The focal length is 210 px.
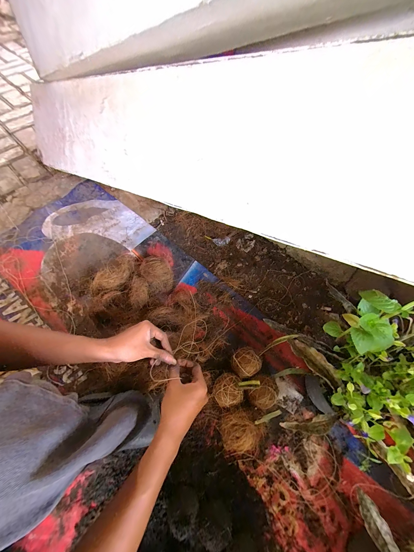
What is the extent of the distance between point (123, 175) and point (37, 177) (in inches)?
24.67

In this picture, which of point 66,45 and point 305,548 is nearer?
point 305,548

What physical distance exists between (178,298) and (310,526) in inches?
21.78

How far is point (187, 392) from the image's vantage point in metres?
0.343

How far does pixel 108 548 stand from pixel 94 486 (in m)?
0.275

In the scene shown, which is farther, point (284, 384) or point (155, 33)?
point (284, 384)

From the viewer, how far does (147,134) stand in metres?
0.503

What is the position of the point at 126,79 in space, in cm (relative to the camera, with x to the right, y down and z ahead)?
(-18.3, -44.9, 47.4)

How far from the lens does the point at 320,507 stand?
424 mm

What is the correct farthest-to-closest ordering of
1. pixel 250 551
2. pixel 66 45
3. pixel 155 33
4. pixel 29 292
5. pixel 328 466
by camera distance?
1. pixel 29 292
2. pixel 66 45
3. pixel 328 466
4. pixel 250 551
5. pixel 155 33

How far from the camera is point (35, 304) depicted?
0.625 metres

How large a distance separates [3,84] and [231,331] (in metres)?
2.025

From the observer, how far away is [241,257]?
28.32 inches

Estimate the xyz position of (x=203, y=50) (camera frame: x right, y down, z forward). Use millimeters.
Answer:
(-7, -435, 400)

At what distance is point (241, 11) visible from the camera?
27.7cm

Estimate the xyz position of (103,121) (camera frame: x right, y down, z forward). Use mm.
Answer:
(-282, -421, 565)

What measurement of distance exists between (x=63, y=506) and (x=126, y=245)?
654 millimetres

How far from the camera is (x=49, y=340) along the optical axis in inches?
13.24

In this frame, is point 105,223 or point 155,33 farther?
point 105,223

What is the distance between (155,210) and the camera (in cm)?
80.0

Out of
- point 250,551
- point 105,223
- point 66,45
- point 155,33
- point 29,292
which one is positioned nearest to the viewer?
point 155,33

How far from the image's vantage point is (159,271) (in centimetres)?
60.9

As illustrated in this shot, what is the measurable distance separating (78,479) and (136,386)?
225 mm
